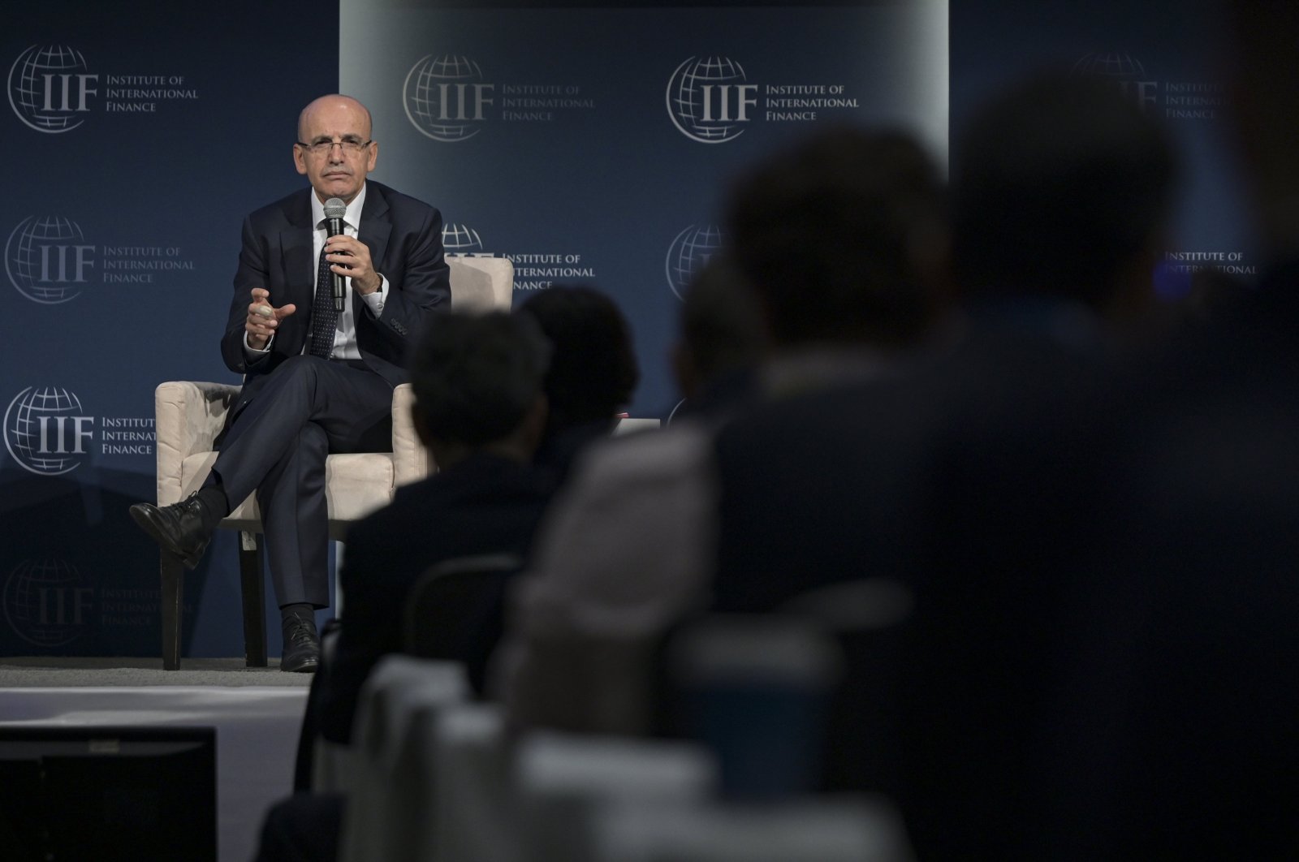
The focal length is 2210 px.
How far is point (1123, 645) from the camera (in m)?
2.40
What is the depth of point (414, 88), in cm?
649.2
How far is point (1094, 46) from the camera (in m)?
6.44
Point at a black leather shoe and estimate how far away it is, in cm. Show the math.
Pixel: (177, 527)
Edge pixels: (135, 504), (207, 545)
Size in pixels = √((207 - 135)² + (545 - 504)²) = 83 px
Actual size ≈ 18.5 cm
Depth = focal length · actual size / size in pixels = 2210 · 18.5 / 83 = 492.6 cm
